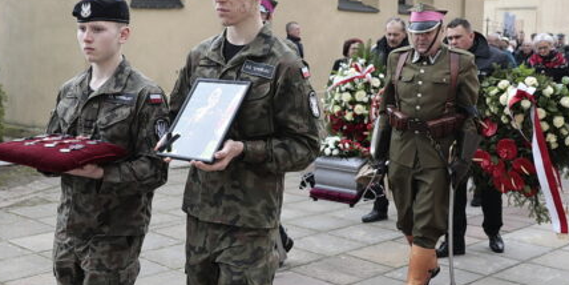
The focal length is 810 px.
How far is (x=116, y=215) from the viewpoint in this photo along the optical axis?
3.61 m

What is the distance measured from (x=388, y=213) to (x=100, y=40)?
609cm

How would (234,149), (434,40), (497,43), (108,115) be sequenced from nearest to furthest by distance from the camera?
(234,149), (108,115), (434,40), (497,43)

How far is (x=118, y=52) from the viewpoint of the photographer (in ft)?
12.2

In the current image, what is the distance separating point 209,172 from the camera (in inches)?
133

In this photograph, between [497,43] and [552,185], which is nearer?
[552,185]

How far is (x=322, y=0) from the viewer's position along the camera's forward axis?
17.7 m

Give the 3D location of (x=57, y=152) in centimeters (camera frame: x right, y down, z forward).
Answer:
(-90, 4, 329)

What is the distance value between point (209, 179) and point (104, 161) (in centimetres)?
45

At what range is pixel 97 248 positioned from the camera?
3.56 meters

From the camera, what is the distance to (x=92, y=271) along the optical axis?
11.7 feet

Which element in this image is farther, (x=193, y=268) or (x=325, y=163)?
(x=325, y=163)

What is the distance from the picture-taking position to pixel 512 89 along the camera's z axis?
22.1 ft

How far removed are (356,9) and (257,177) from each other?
15831mm

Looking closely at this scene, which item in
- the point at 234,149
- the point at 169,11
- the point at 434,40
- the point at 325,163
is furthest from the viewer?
the point at 169,11

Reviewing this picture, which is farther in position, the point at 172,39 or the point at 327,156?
the point at 172,39

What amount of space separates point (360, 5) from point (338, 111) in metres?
11.7

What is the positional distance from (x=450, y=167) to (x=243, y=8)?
9.23 ft

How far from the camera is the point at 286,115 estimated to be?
330 centimetres

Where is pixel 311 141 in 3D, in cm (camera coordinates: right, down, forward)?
(11, 0, 336)

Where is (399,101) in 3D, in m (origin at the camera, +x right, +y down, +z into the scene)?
(0.84, -0.30, 5.92)

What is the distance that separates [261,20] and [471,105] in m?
2.71

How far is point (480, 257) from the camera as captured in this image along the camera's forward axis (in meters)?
7.30
